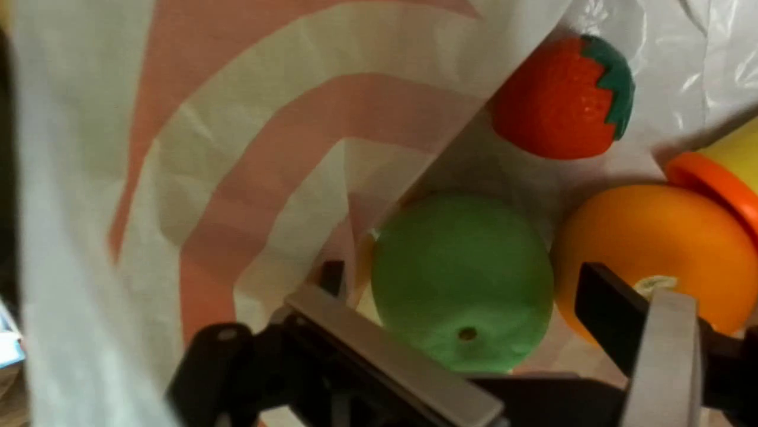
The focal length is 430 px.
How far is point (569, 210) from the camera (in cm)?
21.0
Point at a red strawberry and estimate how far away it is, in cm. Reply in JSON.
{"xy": [557, 101], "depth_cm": 15.9}
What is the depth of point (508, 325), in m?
0.17
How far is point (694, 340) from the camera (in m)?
0.10
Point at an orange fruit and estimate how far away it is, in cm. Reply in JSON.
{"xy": [658, 248], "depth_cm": 16.7}
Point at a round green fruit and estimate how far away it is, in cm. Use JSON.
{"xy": [462, 255], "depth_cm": 17.2}
